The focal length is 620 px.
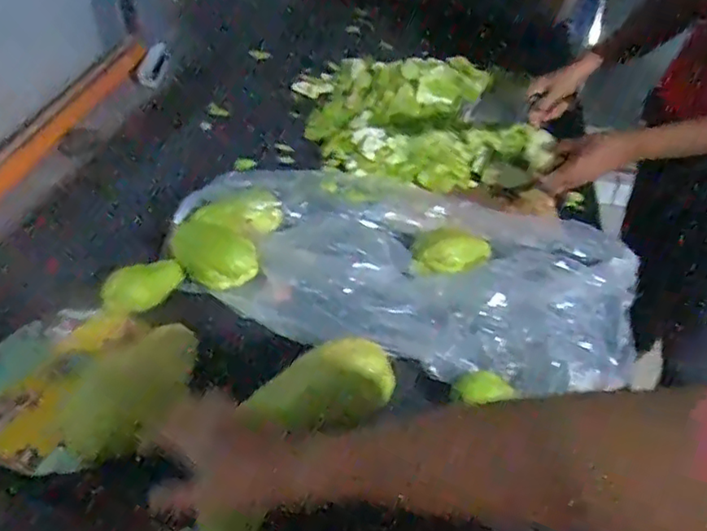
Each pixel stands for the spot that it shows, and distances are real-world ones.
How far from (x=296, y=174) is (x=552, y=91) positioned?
1.306 feet

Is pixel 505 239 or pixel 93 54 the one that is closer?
pixel 505 239

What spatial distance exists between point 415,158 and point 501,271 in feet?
1.197

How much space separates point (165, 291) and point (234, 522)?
319 millimetres

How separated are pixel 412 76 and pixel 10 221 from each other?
693 millimetres

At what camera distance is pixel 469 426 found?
0.542m

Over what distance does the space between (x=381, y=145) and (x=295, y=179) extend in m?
0.199

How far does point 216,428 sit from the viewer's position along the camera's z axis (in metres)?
0.571

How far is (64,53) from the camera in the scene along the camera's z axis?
1.134 metres

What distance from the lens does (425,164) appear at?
3.399 ft

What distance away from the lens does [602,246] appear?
826mm

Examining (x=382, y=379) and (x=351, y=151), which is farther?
(x=351, y=151)

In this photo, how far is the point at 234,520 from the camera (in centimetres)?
52.9

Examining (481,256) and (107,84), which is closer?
(481,256)

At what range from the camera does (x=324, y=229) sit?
76.7 centimetres

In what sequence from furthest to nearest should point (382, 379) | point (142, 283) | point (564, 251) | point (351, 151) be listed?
1. point (351, 151)
2. point (564, 251)
3. point (142, 283)
4. point (382, 379)

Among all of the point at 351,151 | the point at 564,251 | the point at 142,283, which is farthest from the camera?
the point at 351,151

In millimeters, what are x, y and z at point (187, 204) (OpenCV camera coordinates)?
(-227, -84, 859)

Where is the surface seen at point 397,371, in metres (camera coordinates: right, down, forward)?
(0.043, 0.104, 0.604)

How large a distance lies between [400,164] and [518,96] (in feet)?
0.702

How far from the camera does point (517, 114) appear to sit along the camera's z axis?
98.9 cm

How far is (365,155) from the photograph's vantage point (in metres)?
1.056

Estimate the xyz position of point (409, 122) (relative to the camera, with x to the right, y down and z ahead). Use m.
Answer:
(0.105, -0.267, 1.145)
